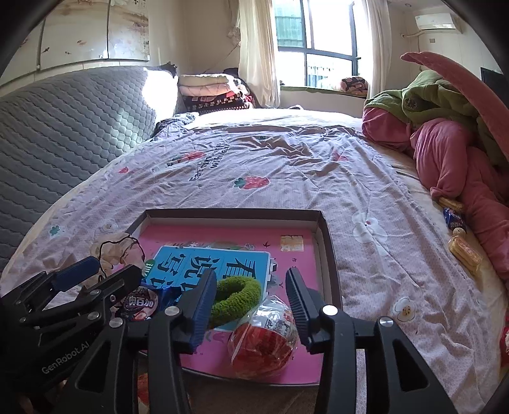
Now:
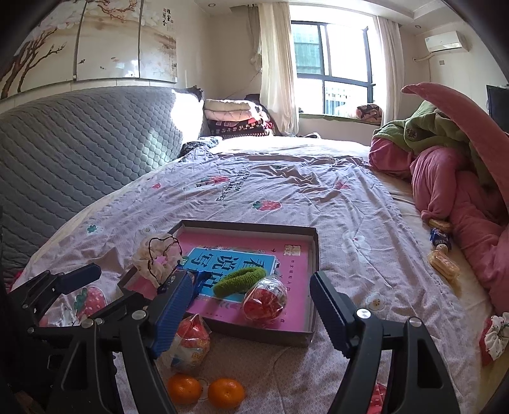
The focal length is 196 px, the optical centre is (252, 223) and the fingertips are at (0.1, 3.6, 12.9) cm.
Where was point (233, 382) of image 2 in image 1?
out of view
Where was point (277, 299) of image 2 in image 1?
[285, 341]
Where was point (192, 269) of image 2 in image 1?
[159, 279]
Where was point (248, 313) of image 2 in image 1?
[241, 370]
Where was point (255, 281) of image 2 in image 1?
[246, 310]
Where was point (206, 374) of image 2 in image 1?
out of view
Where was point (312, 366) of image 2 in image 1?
out of view
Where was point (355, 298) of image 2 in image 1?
[383, 309]
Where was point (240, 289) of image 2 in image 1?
[223, 322]
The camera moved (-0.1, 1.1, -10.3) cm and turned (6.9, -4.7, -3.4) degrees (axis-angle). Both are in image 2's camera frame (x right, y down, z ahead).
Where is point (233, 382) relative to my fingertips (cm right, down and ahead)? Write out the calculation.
Same point in image 1: out of view, so can't triangulate
Estimated depth ≈ 15.2 cm
Right of the camera ≈ -2.0 cm
Down from the camera ≈ 16.5 cm
Offset = (right, down, depth) − fingertips = (-2.0, 16.5, 15.2) − (0.1, 3.6, 12.9) = (-2.1, 12.9, 2.3) cm
Would the fingertips close on that exact spot? no
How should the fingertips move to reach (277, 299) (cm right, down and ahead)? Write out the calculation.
Same point in image 1: (285, 341)
Lens distortion: too large to triangulate
Estimated depth ≈ 20.9 cm
Right of the camera ≈ 2.9 cm
Down from the camera ≈ 8.7 cm
Offset = (right, down, depth) − fingertips = (2.9, 8.7, 20.9) − (0.1, 3.6, 12.9) = (2.8, 5.1, 8.0) cm
Would the fingertips close on that exact spot? no
